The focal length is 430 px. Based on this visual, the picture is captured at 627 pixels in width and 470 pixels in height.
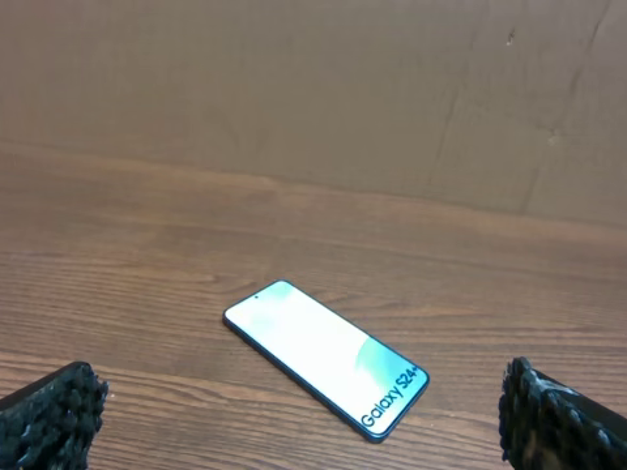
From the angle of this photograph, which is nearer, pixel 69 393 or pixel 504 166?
pixel 69 393

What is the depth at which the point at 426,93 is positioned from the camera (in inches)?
22.04

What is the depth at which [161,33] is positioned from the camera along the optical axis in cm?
53.7

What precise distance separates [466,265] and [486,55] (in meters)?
0.271

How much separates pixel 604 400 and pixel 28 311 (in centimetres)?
45.8

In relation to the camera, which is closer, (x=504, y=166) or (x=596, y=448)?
(x=596, y=448)

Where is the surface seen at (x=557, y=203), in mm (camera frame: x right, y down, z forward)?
(359, -47, 627)

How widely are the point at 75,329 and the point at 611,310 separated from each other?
19.91 inches

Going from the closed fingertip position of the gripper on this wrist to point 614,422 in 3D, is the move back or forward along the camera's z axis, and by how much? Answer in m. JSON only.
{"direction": "back", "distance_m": 0.027}

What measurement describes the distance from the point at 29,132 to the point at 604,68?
79.2cm

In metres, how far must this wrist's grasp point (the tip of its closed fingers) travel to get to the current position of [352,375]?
0.226

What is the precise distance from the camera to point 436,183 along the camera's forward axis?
62.0 cm

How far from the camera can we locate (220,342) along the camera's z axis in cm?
33.0

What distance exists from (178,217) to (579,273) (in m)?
0.471

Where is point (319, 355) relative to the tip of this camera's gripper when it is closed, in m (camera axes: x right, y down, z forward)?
(0.007, 0.057, 0.225)

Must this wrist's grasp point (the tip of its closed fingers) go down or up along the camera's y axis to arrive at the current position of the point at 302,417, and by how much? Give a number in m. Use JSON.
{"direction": "down", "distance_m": 0.088}

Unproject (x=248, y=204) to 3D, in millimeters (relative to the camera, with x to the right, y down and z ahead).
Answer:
(-82, -39, 539)

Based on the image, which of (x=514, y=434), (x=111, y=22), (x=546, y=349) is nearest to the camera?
(x=514, y=434)

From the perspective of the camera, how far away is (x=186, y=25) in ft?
1.743

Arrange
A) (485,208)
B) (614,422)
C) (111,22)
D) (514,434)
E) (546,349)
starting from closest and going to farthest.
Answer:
(614,422), (514,434), (546,349), (111,22), (485,208)

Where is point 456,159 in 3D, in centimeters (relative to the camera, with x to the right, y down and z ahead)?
(20.1, -10.6, 60.2)

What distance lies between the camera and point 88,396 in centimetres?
9.2

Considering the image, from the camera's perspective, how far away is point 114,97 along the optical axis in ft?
1.905

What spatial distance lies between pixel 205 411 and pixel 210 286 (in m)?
0.133

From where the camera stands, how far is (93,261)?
39.6 cm

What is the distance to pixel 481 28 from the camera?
1.706 ft

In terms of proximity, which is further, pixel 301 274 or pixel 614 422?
pixel 301 274
